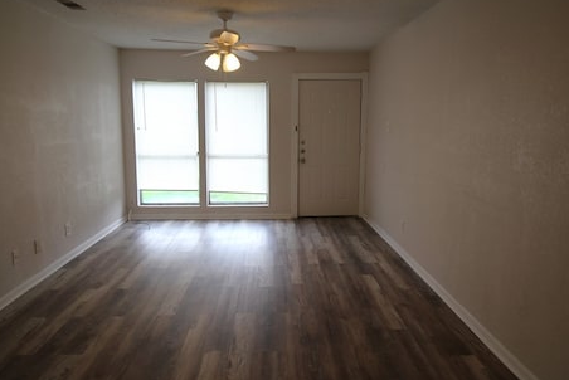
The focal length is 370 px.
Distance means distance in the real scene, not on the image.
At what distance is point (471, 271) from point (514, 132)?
1.05 m

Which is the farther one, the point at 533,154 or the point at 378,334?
the point at 378,334

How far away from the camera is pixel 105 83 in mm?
4620

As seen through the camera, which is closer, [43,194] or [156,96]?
[43,194]

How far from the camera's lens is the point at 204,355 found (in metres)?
2.35

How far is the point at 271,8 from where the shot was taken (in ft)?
10.3

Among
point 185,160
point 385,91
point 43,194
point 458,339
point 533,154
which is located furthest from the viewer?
point 185,160

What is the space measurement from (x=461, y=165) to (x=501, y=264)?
79 centimetres

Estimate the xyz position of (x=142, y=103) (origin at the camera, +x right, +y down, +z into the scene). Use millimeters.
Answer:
(-2035, -1246, 5237)

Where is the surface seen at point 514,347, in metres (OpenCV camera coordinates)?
(1.34, 0.91, 2.25)

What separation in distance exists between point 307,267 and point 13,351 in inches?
94.0

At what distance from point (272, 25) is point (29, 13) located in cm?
217

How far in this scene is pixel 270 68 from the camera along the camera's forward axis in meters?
5.21

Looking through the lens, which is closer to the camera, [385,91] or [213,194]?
[385,91]

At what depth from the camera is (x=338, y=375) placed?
2.18m

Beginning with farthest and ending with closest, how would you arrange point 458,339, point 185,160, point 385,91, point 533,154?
point 185,160, point 385,91, point 458,339, point 533,154

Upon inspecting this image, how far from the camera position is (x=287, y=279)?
3.44m

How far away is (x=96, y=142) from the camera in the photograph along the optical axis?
4428 mm

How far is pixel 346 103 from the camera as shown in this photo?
5.39 m

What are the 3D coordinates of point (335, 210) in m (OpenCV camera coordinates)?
(0.77, 0.30, 5.69)

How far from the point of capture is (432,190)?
331 centimetres

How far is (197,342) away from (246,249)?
5.84 feet

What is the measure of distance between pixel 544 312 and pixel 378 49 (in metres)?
3.75
